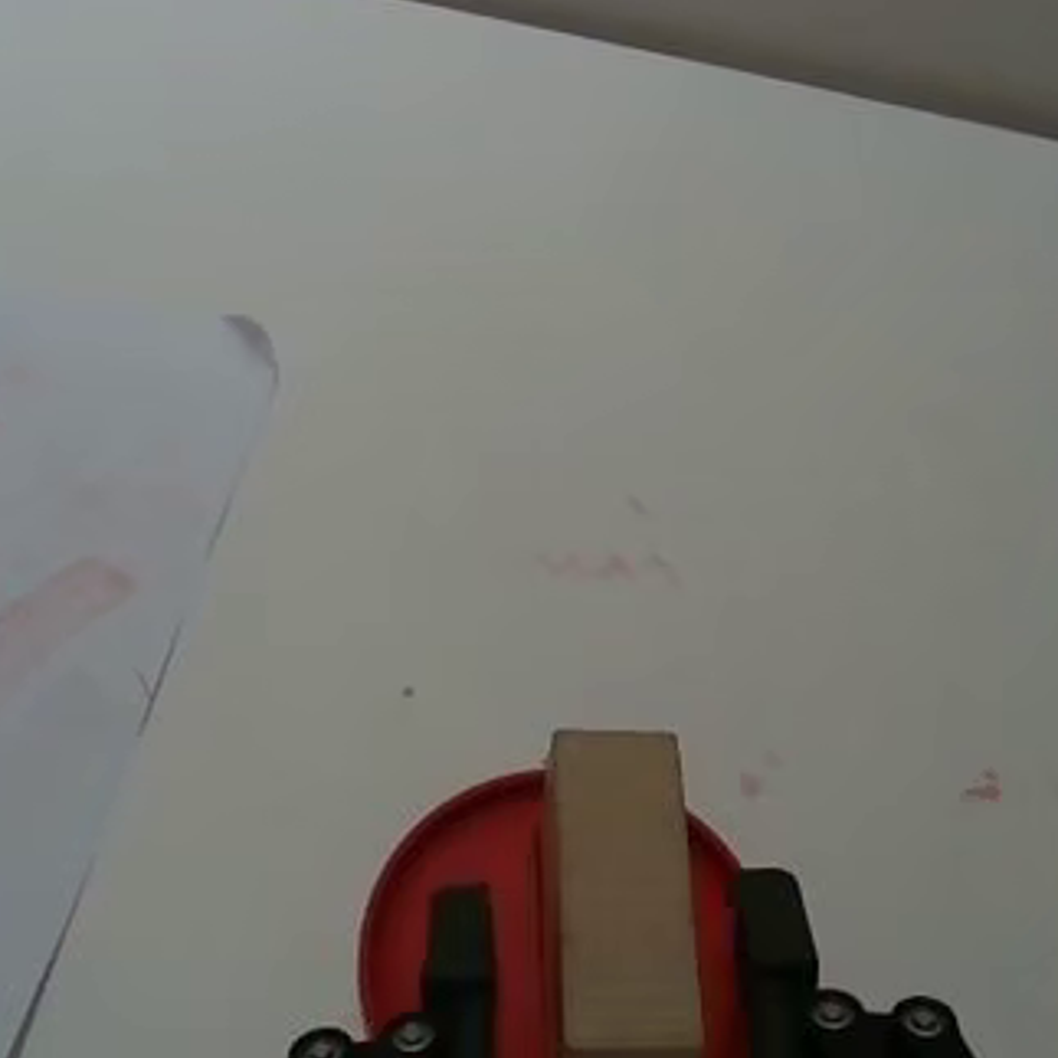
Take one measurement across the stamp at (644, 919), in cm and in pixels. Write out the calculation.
Actual size ≈ 1.7 cm
Edges: (559, 921), (693, 919)
Size in pixels = √((693 - 559)² + (921 - 919)²) = 134 px
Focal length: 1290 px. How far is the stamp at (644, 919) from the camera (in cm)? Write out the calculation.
Distance = focal length × actual size / size in pixels = 1290 × 1.7 / 134 = 16.4 cm
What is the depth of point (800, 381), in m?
0.286
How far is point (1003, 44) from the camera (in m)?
0.341
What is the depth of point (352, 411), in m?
0.272
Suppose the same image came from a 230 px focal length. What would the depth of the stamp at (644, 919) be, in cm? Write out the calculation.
Distance = focal length × actual size / size in pixels = 230 × 1.7 / 134 = 2.9 cm
